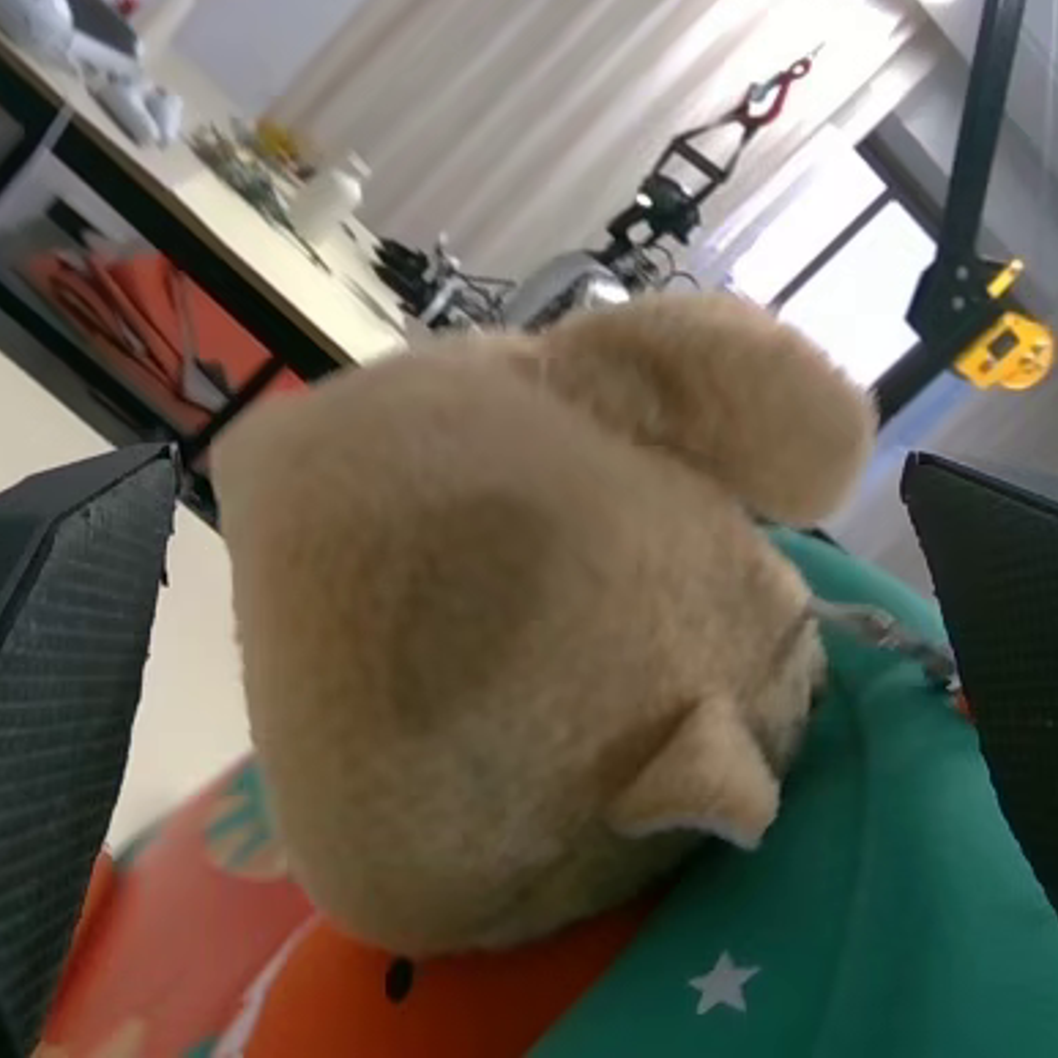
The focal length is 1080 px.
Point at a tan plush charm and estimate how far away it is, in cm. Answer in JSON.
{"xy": [531, 646], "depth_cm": 12.1}
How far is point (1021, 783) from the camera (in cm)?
8.5
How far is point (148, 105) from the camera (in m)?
1.27
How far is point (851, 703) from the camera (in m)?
0.15
